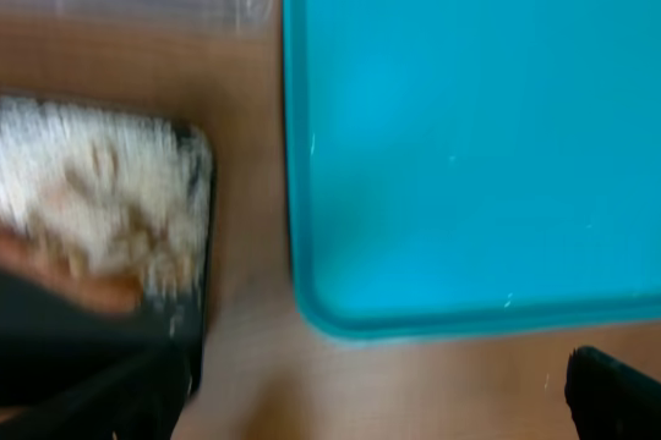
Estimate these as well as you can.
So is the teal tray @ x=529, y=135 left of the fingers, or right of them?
right
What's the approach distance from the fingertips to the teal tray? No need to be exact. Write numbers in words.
twenty-two centimetres
